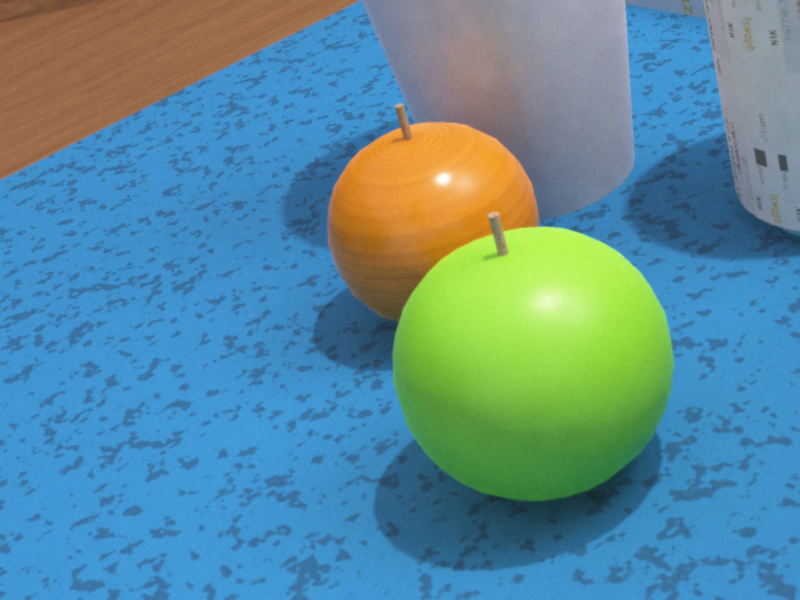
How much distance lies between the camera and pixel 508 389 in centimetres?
33.4

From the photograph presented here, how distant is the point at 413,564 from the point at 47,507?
116 mm

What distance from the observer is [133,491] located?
16.43 inches

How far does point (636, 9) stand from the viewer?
61.4cm

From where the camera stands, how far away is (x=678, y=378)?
1.302ft

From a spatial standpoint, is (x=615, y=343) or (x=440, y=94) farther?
(x=440, y=94)

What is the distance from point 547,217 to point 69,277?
17.1 cm

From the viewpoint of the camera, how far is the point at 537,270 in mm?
343

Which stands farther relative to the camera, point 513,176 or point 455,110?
point 455,110

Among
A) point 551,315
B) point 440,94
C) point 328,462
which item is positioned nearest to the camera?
point 551,315

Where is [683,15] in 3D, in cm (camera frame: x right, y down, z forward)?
(10.9, -10.9, 59.6)

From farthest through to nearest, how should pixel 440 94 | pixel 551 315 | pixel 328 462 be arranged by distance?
pixel 440 94
pixel 328 462
pixel 551 315

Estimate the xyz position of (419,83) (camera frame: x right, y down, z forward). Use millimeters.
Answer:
(6, -65, 469)

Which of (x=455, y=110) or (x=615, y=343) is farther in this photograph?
(x=455, y=110)

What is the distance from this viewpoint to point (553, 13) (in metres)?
0.446

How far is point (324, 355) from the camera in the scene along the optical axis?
45.2 centimetres

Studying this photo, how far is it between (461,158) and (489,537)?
11.0 cm

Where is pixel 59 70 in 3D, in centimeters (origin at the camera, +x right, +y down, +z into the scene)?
(-61.6, -41.5, 281.5)

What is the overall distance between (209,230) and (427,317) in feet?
0.690

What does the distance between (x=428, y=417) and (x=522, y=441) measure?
0.075 ft

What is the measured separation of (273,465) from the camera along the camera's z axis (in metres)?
0.411

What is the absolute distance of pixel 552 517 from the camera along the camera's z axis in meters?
0.363

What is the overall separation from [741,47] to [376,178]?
10.3 cm
